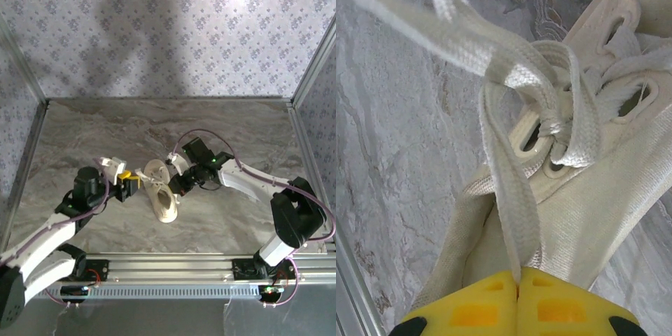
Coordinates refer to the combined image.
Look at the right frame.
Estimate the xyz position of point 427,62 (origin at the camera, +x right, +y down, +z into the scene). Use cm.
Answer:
(-6.7, -9.2, 26.2)

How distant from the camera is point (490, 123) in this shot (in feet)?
0.320

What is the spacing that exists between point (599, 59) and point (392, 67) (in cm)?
21.8

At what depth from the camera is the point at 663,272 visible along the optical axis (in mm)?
158

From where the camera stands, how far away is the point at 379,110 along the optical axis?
0.945ft

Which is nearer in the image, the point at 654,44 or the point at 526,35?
the point at 654,44

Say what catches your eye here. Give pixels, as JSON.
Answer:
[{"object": "white lace", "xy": [515, 207]}]

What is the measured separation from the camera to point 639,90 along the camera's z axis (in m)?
0.120

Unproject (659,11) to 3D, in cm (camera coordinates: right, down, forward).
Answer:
(6.8, -6.8, 12.7)

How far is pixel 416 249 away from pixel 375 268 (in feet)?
0.175

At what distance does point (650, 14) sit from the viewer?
12.9 cm

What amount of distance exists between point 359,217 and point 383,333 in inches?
4.19

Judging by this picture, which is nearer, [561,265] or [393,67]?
[561,265]

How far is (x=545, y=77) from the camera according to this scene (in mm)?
113

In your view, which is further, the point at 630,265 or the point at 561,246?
the point at 630,265

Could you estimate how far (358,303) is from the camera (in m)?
0.276

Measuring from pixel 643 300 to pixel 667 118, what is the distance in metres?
0.106

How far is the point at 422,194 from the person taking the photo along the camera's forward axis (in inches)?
9.87
